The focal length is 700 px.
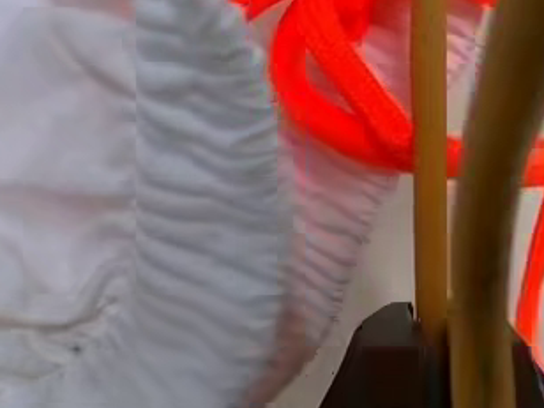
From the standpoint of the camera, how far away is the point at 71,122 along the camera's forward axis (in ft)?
0.294

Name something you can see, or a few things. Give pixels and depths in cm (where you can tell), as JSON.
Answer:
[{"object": "orange-red drawstring", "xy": [347, 34], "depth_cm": 8.5}, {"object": "wire hanger", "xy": [431, 103]}]

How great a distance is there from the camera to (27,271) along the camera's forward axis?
0.296ft

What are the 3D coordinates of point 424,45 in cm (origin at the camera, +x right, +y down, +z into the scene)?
(1.6, -1.7, 7.3)

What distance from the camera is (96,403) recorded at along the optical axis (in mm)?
86

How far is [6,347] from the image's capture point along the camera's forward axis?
0.297 feet

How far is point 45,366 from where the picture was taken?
0.294 feet

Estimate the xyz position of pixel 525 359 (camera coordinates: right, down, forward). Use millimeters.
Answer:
(26, 16, 68)

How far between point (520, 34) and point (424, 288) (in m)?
0.029

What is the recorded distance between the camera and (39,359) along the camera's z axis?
90mm

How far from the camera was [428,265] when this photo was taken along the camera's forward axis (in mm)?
74

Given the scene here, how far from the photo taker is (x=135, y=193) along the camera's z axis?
3.42 inches
